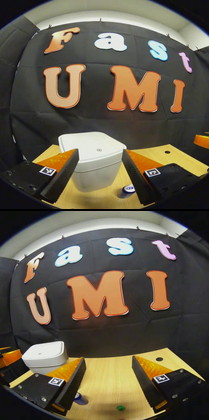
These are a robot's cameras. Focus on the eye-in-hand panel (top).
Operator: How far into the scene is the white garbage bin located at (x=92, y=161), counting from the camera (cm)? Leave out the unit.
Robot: 20.6
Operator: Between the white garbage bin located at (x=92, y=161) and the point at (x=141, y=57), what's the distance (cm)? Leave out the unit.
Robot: 74.4
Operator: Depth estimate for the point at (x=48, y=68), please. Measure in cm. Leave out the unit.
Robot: 54.6
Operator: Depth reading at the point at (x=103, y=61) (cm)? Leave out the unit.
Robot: 56.2
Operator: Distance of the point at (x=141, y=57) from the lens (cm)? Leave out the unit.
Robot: 56.9
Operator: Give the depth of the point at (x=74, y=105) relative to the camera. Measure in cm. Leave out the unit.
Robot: 59.9
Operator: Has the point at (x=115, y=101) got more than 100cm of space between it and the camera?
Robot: no
